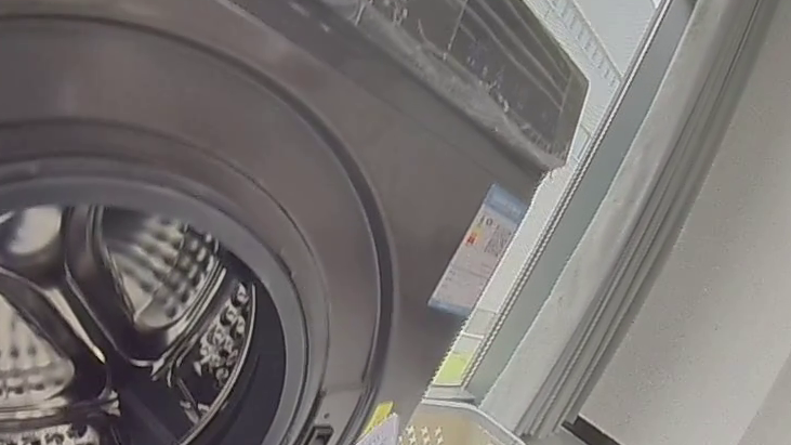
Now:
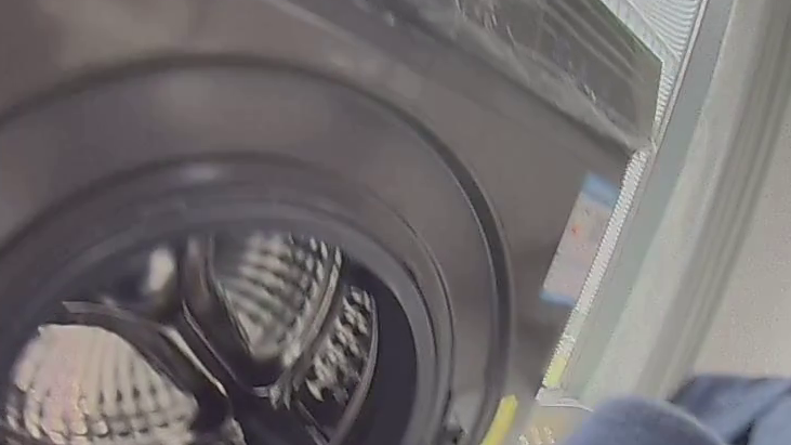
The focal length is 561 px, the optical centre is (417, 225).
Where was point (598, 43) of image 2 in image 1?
[518, 53]
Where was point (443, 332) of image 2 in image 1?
[316, 330]
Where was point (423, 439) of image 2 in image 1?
[288, 436]
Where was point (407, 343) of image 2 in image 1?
[277, 337]
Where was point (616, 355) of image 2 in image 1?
[522, 359]
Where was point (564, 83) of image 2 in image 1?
[473, 89]
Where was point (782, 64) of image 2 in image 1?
[722, 101]
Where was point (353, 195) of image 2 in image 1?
[230, 177]
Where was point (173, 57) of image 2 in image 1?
[47, 11]
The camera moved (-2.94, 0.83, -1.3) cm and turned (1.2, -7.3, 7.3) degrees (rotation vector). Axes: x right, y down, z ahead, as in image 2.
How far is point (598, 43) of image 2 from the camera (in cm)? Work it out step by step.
In image 1: (518, 53)
Lens distortion: too large to triangulate
Depth by eye ≈ 40.7 cm
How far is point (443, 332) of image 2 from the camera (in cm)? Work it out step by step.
In image 1: (316, 330)
Lens distortion: small
Corrected for the turn = (316, 330) rotated by (-1.2, 7.3, -7.3) degrees = (403, 348)
Parallax in x = 403 - 443 = -40 px
Pixels from centre = 403 - 417 = -14 px
Depth = (focal length · move right - pixels from centre · move ahead) / parallax = (561 · (-2.94) - (-14) · (-1.3)) / (-40) = (-1649.34 - 18.2) / (-40) = -1667.54 / (-40) = 41.7 cm
